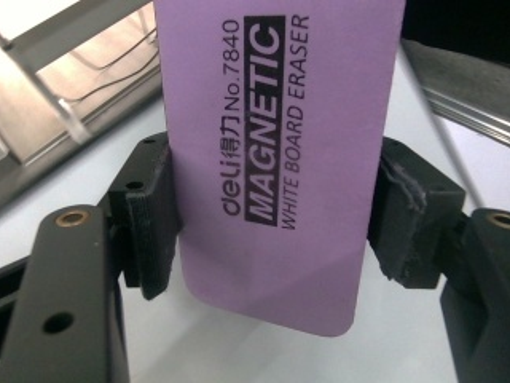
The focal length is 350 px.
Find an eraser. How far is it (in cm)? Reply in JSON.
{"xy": [276, 67], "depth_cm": 7.9}
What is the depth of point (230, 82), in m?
0.084
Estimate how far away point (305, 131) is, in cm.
8.4
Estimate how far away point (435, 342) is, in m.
0.283
